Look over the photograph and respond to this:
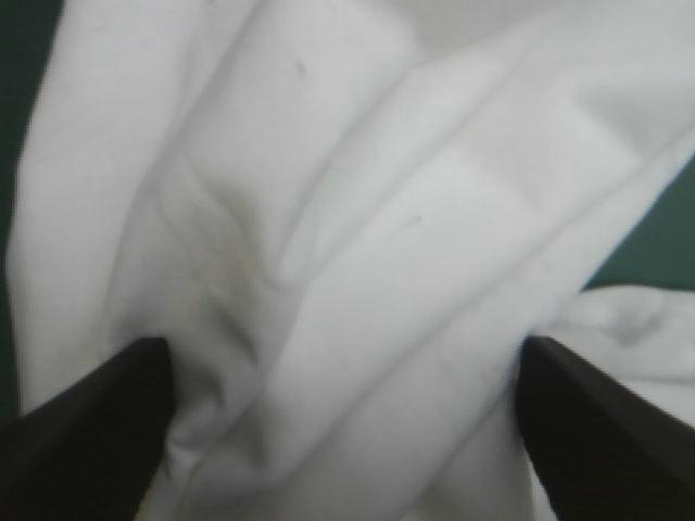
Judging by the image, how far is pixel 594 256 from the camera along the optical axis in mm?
125

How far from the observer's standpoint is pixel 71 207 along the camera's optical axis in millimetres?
121

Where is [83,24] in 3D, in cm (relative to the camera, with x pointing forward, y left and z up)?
(12.3, 5.9, 4.7)

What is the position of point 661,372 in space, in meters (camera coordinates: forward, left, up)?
(0.125, -0.073, -0.032)

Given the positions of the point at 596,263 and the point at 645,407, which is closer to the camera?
the point at 645,407

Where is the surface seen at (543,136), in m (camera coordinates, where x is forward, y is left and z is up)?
(0.121, -0.045, 0.022)

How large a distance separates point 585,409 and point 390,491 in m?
0.05

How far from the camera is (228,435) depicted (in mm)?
115

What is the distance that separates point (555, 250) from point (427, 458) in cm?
5.4

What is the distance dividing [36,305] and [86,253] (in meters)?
0.02

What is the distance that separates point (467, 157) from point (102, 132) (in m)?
0.08

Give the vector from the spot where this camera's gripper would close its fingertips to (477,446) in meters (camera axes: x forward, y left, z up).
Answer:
(0.003, -0.029, -0.017)

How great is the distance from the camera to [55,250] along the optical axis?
0.12m

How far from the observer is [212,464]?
0.375 feet

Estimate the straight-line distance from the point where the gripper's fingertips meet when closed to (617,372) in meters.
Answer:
0.06

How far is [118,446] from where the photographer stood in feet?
0.31

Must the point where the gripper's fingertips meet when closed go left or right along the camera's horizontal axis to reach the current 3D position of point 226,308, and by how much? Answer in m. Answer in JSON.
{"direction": "left", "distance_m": 0.026}

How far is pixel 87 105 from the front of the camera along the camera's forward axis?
0.12m

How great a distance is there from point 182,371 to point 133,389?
0.65 inches

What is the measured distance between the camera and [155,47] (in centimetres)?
12.2

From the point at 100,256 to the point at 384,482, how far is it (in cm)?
7.9

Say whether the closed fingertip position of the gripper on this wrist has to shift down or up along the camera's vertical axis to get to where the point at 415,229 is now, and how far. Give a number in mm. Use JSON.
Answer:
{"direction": "up", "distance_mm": 32}

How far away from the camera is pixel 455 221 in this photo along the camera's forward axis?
11.9 centimetres
